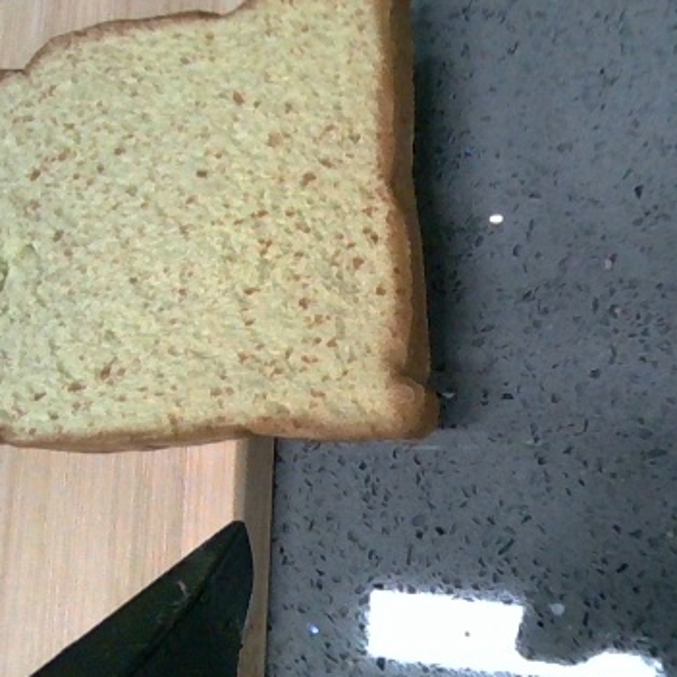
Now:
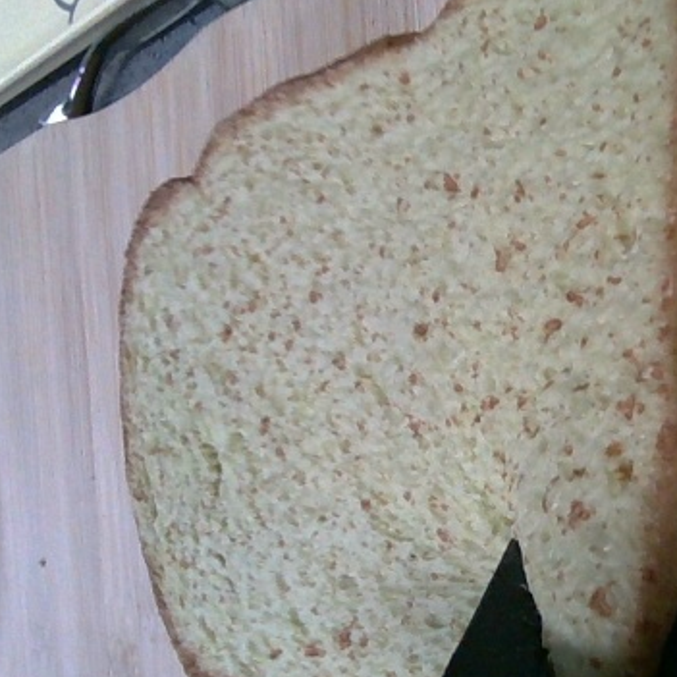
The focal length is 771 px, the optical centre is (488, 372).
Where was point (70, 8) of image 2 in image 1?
out of view
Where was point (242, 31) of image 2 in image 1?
out of view
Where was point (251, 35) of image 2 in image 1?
out of view
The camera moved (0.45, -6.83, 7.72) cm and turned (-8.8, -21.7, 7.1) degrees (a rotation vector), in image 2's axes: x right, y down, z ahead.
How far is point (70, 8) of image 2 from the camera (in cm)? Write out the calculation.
In image 1: out of view, so can't triangulate
Depth ≈ 24.3 cm
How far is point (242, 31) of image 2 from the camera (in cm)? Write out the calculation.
In image 1: out of view, so can't triangulate
Depth ≈ 16.6 cm
